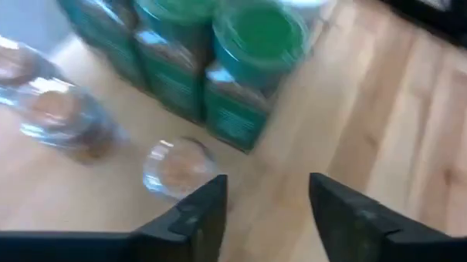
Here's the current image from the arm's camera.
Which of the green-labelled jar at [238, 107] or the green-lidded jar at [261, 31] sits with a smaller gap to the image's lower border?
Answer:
the green-labelled jar
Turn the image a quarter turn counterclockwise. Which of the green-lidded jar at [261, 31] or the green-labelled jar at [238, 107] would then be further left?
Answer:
the green-lidded jar
